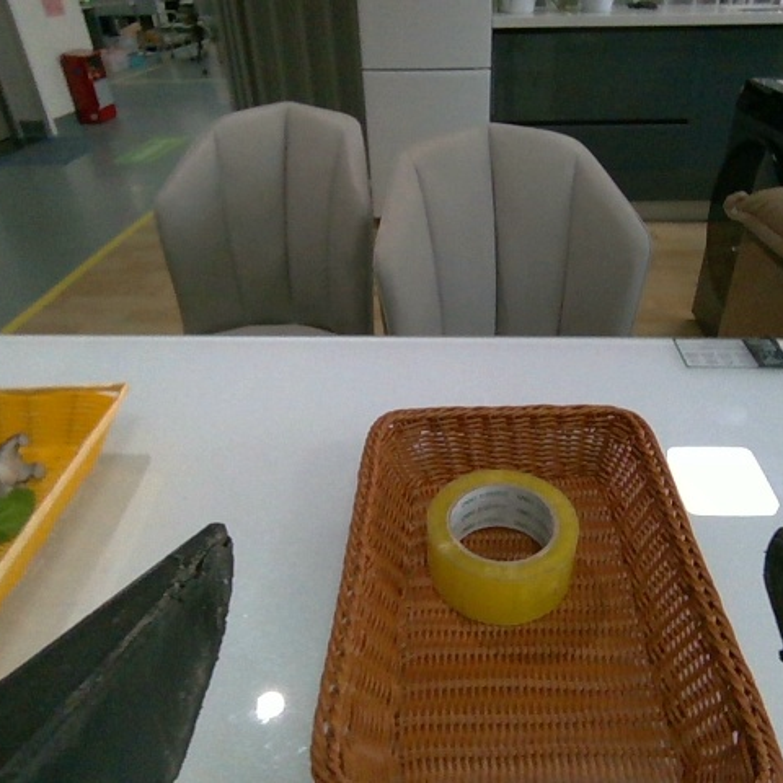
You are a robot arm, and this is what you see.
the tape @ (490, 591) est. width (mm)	103
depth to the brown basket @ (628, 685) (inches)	17
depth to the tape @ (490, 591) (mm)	448
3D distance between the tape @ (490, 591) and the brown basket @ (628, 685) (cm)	11
